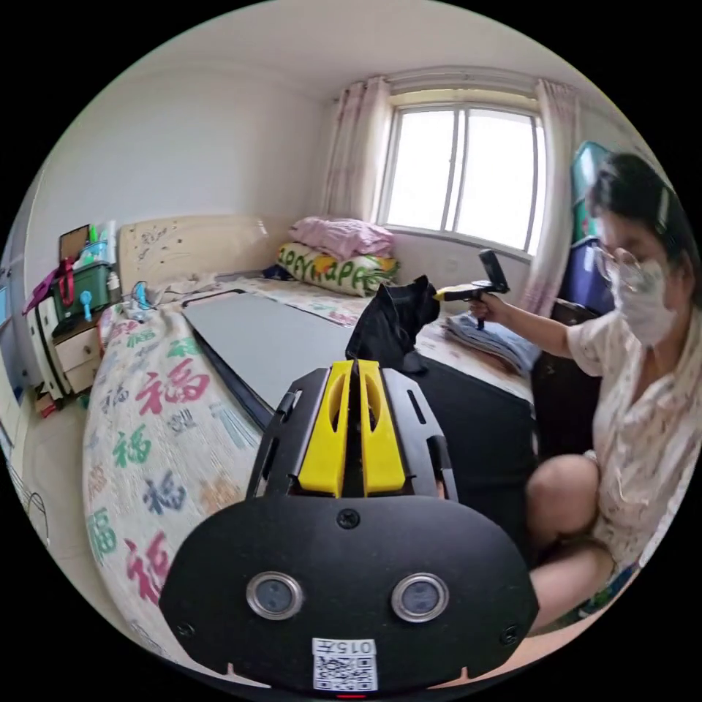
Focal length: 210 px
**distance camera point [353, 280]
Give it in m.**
The distance from the camera to point [353, 280] is 2.03 metres.

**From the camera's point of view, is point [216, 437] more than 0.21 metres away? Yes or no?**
yes

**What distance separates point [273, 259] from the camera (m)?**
In this image, the depth of point [273, 259] is roughly 2.80 metres.

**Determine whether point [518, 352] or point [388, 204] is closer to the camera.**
Of point [518, 352] and point [388, 204], the one in front from the camera's view is point [518, 352].

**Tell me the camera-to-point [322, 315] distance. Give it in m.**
Relative to the camera, point [322, 315] sits at a depth of 1.44 metres.

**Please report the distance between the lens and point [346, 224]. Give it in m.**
The camera sees point [346, 224] at a depth of 2.07 metres.

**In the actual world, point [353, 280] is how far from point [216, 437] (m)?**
The distance of point [353, 280] from point [216, 437] is about 1.90 metres.

